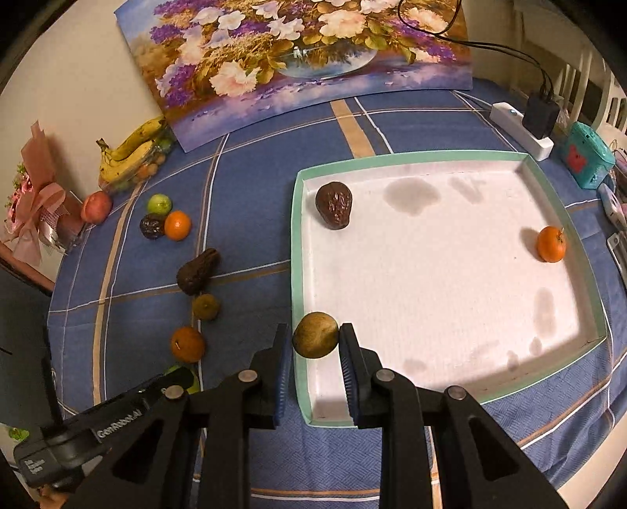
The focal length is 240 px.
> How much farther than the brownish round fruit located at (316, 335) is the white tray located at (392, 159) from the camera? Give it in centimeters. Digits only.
10.3
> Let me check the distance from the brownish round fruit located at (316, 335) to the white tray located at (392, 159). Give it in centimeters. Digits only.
19.5
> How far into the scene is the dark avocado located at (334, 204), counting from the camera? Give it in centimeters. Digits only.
20.6
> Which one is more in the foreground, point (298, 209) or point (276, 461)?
point (276, 461)
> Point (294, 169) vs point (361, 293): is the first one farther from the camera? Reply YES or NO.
YES.
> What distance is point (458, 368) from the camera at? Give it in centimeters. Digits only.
14.7
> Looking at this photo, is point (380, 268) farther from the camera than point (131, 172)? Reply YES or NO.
NO.
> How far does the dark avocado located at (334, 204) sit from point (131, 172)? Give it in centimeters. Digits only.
44.5
